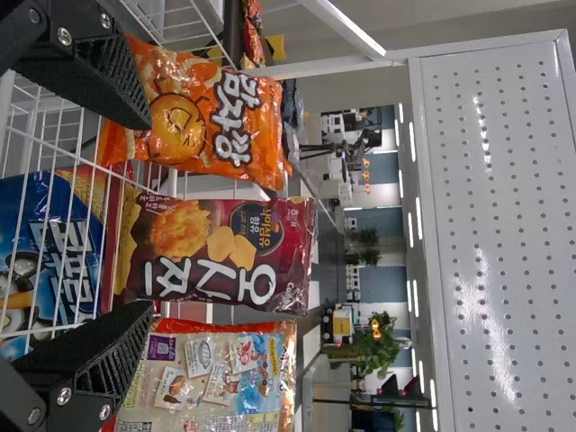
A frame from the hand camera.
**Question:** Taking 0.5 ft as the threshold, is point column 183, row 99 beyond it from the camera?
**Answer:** yes

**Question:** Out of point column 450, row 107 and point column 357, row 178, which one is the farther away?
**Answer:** point column 357, row 178

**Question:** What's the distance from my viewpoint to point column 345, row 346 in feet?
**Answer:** 21.7 ft

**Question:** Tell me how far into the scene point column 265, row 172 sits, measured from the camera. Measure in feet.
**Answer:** 1.6 ft

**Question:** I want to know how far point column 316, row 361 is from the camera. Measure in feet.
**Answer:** 19.6 ft

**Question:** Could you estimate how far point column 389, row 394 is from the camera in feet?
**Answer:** 17.4 ft

